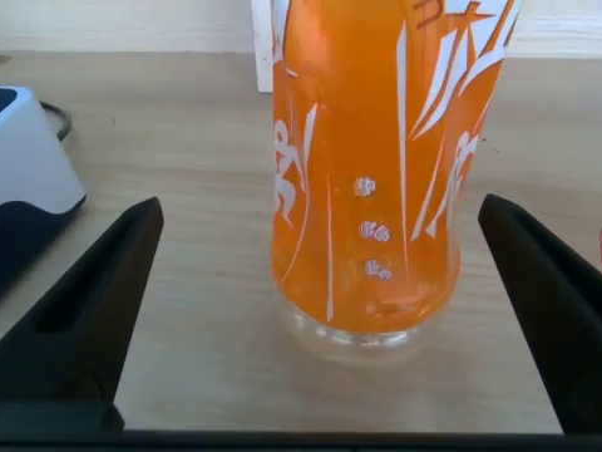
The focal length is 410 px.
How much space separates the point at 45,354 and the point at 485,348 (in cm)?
14.1

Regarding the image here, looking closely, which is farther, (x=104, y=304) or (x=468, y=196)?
(x=468, y=196)

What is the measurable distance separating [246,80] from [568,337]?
1.128ft

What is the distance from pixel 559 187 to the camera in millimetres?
228

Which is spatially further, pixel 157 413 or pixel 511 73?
pixel 511 73

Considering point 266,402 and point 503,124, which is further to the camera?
point 503,124

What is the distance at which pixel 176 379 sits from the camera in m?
0.15

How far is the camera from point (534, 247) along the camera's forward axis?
9.7 cm

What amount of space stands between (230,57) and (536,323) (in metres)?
0.41

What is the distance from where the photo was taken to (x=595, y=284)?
0.283 ft

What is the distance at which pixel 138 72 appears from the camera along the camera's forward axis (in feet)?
1.32

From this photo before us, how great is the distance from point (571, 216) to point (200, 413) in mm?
198

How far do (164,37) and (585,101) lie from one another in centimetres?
41.0

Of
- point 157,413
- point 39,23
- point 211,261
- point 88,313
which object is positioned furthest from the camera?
point 39,23

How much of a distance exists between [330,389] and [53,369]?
97 millimetres

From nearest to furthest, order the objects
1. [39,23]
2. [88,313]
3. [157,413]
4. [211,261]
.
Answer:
[88,313] < [157,413] < [211,261] < [39,23]

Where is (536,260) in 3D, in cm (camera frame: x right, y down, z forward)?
(5.4, 0.8, 9.5)

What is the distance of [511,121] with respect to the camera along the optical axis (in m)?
0.29

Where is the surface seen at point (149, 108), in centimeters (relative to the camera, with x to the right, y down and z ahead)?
(-12.3, -9.5, 33.3)

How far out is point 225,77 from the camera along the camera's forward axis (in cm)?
38.1

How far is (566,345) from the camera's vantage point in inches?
3.29

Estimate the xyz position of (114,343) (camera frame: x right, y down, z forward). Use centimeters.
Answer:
(-3.9, 2.5, 8.6)

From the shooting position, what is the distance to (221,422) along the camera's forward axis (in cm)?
13.5
